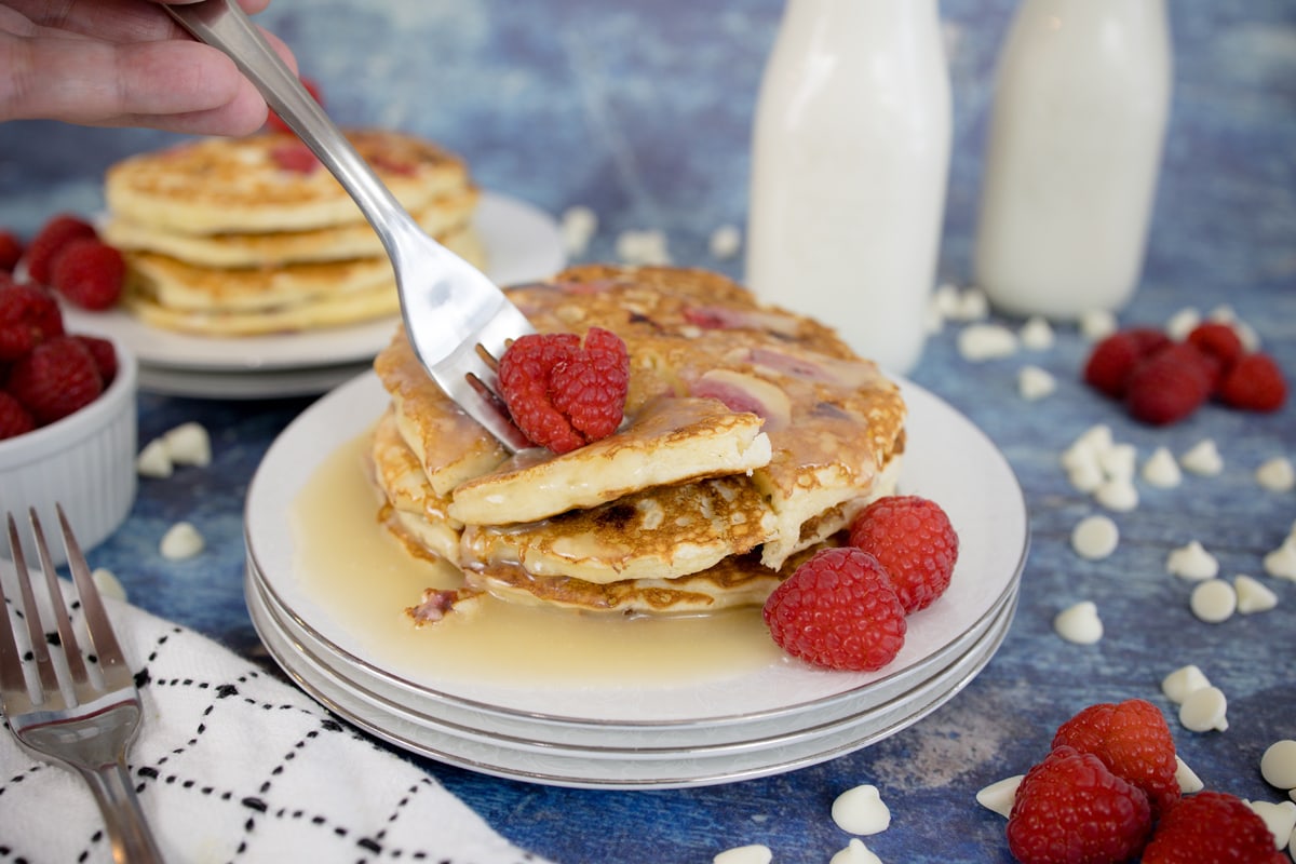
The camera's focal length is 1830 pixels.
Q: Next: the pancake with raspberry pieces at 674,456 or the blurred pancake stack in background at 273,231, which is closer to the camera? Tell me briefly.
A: The pancake with raspberry pieces.
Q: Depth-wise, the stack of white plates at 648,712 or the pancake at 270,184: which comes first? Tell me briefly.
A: Closer: the stack of white plates
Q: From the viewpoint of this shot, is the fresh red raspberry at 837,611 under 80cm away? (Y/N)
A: Y
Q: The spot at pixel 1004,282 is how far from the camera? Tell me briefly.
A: About 63.4cm from the camera.
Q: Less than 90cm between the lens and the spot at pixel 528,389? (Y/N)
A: Y
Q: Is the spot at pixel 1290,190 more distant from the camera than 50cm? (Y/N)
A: Y
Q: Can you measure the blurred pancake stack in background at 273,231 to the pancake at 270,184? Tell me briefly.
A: Looks like 1.5cm.
